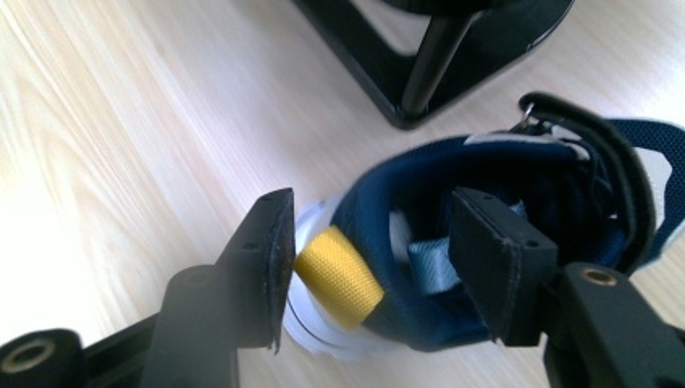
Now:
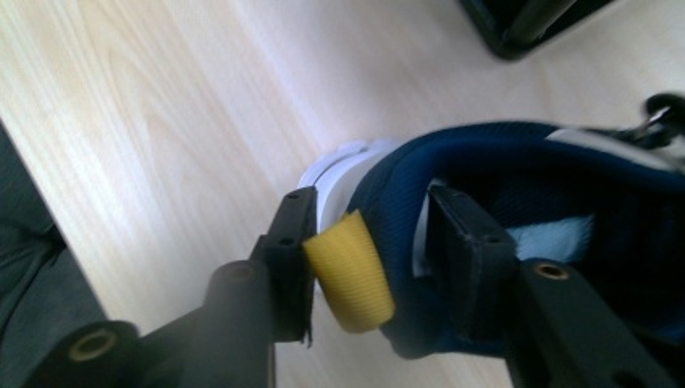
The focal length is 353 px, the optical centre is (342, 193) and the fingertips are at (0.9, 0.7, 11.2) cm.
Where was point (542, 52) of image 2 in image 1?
[432, 123]
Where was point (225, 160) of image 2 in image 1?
[151, 228]
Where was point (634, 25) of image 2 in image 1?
[499, 102]
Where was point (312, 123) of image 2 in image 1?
[237, 188]
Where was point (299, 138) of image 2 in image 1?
[224, 202]
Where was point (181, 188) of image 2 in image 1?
[104, 257]
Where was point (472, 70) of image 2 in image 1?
[377, 139]
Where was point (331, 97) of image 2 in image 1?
[254, 165]
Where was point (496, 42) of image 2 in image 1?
[393, 115]
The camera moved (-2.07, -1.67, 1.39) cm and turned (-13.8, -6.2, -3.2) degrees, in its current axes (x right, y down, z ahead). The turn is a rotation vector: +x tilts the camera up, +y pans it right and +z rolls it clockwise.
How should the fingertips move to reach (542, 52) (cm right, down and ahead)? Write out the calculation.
Match in image 1: (432, 123)
Lens distortion: small
With the camera's turn undone = (432, 123) rotated by (13.8, 6.2, 3.2) degrees = (490, 31)
Parallax in x = 490 - 542 = -52 px
Pixels from centre = 490 - 342 = 148 px
Depth = (focal length × move right - pixels from centre × move ahead) / parallax = (353 × (-2.07) - 148 × 1.39) / (-52) = (-730.71 - 205.72) / (-52) = -936.43 / (-52) = 18.0 cm
Right of the camera = (x - centre x) × depth / focal length = (542 - 342) × 18.0 / 353 = 10.2 cm
Down from the camera = (y - centre y) × depth / focal length = (52 - 193) × 18.0 / 353 = -7.2 cm
Offset = (right, down, depth) - fingertips = (10.2, -7.2, 18.0) - (0.9, 0.7, 11.2) = (9.3, -7.9, 6.8) cm
Between the fingers? no
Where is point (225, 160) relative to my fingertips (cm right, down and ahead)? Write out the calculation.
Match in image 1: (151, 228)
Lens distortion: small
With the camera's turn undone = (151, 228) rotated by (13.8, 6.2, 3.2) degrees = (197, 134)
Parallax in x = 197 - 225 = -28 px
Pixels from centre = 197 - 342 = -145 px
Depth = (focal length × move right - pixels from centre × move ahead) / parallax = (353 × (-2.07) - (-145) × 1.39) / (-28) = (-730.71 - (-201.55)) / (-28) = -529.16 / (-28) = 18.9 cm
Right of the camera = (x - centre x) × depth / focal length = (225 - 342) × 18.9 / 353 = -6.3 cm
Down from the camera = (y - centre y) × depth / focal length = (160 - 193) × 18.9 / 353 = -1.8 cm
Offset = (right, down, depth) - fingertips = (-6.3, -1.8, 18.9) - (0.9, 0.7, 11.2) = (-7.2, -2.5, 7.7) cm
Between the fingers? no
